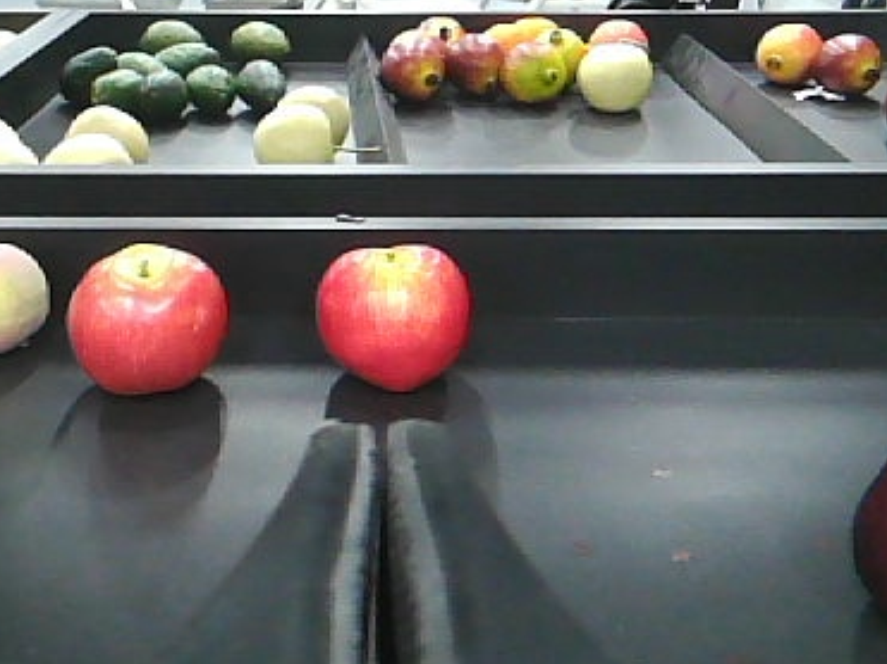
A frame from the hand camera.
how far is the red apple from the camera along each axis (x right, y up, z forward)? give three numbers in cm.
(1.3, -5.5, 72.1)
